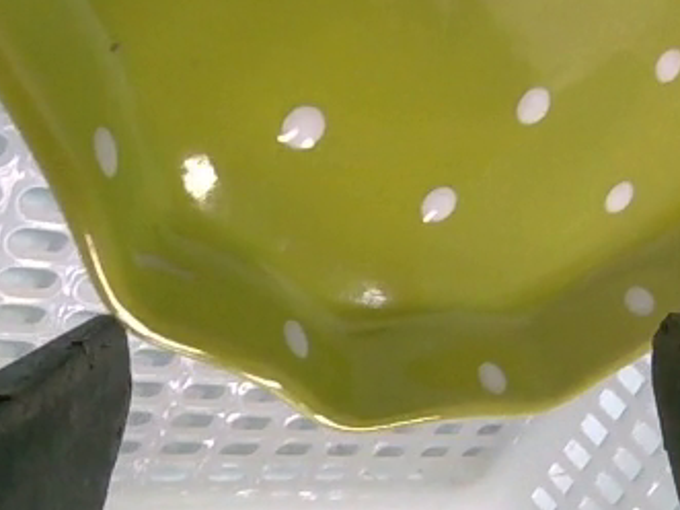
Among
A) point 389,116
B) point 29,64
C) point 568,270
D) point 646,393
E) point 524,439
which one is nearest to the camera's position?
point 29,64

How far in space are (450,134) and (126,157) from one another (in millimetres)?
61

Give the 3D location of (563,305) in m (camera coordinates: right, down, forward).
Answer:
(0.051, 0.011, 0.197)

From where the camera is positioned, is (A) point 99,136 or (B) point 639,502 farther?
(B) point 639,502

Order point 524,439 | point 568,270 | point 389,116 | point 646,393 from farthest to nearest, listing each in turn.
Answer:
point 524,439 → point 646,393 → point 568,270 → point 389,116

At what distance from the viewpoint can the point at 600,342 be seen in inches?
7.72

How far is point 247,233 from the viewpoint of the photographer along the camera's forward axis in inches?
6.16

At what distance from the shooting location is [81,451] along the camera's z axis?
0.130 m

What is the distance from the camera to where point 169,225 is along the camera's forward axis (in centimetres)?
14.7

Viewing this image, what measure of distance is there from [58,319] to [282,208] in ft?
0.211

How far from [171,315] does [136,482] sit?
0.338 feet

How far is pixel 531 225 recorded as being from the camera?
0.185 metres

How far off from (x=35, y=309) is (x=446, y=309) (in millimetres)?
86

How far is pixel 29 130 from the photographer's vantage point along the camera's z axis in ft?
0.397

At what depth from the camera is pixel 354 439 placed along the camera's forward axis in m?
0.252

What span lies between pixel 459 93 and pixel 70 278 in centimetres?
8.9

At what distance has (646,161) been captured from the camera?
0.190m

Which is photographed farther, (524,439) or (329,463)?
(524,439)

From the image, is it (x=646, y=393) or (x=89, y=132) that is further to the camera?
(x=646, y=393)

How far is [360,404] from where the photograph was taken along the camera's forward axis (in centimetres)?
17.2

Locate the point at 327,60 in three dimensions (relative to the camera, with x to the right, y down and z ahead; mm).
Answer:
(-2, -32, 146)

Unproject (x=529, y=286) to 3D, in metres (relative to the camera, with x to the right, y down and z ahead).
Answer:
(0.042, 0.007, 0.194)

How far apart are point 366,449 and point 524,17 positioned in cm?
14.2
